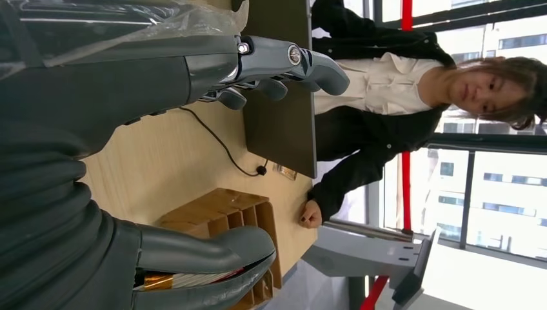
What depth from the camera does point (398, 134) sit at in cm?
76.6

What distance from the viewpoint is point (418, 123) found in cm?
74.9

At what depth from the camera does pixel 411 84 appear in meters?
0.721

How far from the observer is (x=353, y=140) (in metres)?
0.830

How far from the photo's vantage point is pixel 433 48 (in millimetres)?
703

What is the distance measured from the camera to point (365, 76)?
765mm

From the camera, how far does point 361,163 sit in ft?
2.624

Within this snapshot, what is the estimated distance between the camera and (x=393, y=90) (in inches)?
29.13
